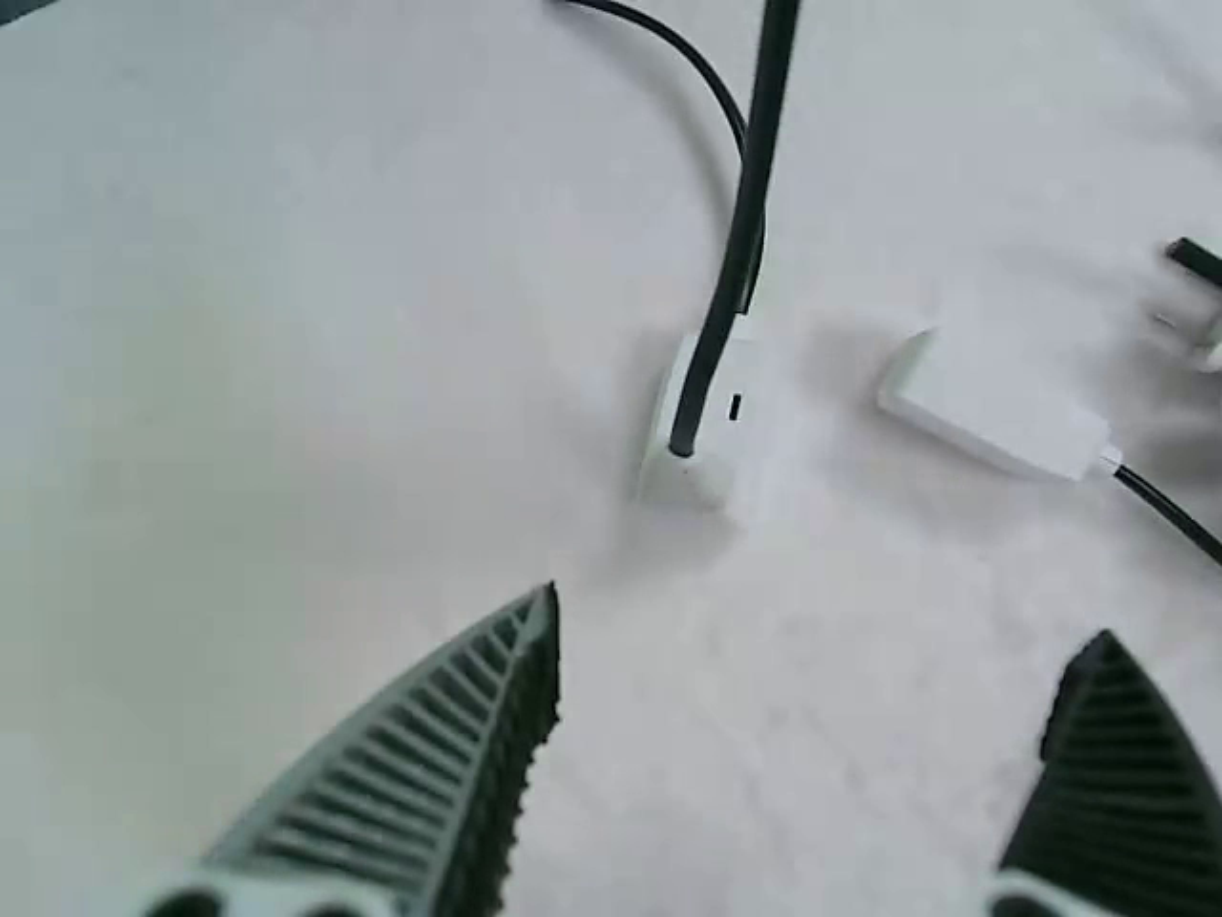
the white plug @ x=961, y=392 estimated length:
0.06 m
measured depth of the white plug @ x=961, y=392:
0.22 m
